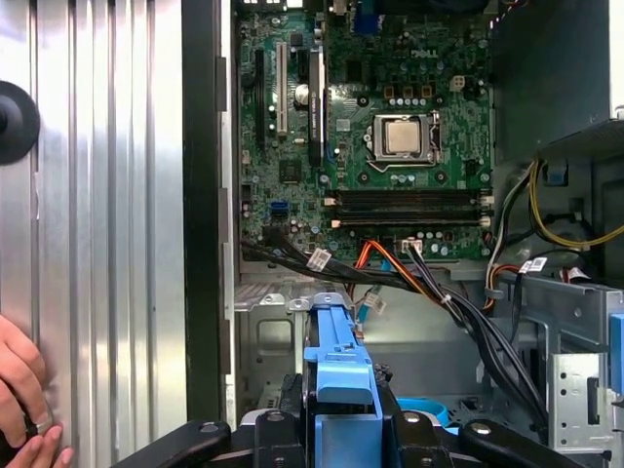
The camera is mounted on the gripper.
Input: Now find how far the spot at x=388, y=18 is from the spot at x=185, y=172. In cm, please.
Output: ~28.0 cm
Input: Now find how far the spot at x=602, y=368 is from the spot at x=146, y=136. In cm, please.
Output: ~42.3 cm
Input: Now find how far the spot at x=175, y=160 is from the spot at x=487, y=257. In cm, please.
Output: ~33.1 cm
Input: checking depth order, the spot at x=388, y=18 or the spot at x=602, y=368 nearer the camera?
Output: the spot at x=602, y=368
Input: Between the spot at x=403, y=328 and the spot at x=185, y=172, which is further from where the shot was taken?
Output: the spot at x=403, y=328
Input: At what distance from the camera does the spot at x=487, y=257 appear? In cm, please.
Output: ~38.3 cm
